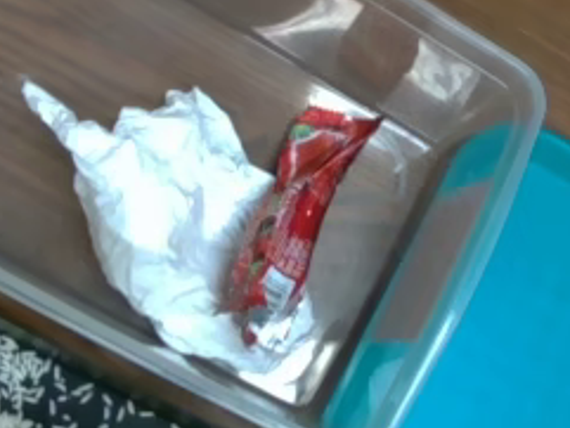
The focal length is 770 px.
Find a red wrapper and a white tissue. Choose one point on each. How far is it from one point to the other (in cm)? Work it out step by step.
Red wrapper: at (329, 135), depth ≈ 39.2 cm
White tissue: at (171, 187), depth ≈ 34.6 cm
Gap in the image plane ≈ 7.8 cm
Depth gap = 39.2 − 34.6 = 4.6 cm
Distance = √(gap in the image plane² + depth gap²) = √(7.8² + 4.6²) = 9.1 cm
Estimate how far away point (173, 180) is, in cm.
35.0
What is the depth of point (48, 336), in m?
0.363
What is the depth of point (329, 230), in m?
0.400
